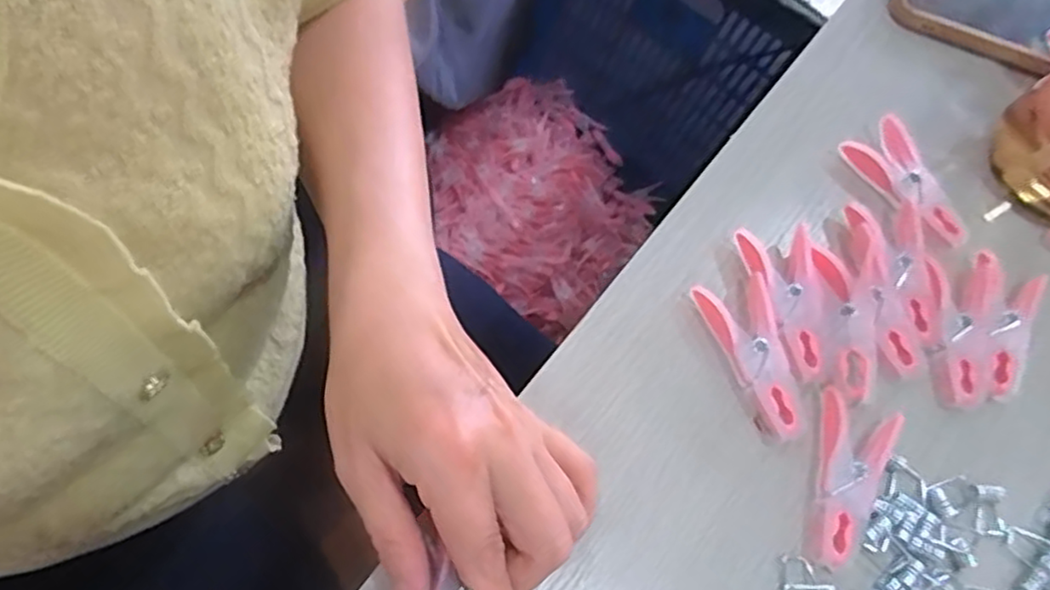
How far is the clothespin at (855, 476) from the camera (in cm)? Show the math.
Edges: (891, 414), (835, 568)
Real size ≈ 7.2 cm
Size in pixels = √((891 - 835)² + (568 - 414)²) = 164 px
Focal length ≈ 680 px
Distance = focal length × real size / size in pixels = 680 × 7.2 / 164 = 29.9 cm
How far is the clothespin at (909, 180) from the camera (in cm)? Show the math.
Edges: (879, 118), (961, 245)
Real size ≈ 8.0 cm
Size in pixels = √((961 - 879)² + (245 - 118)²) = 151 px
Distance = focal length × real size / size in pixels = 680 × 8.0 / 151 = 36.0 cm
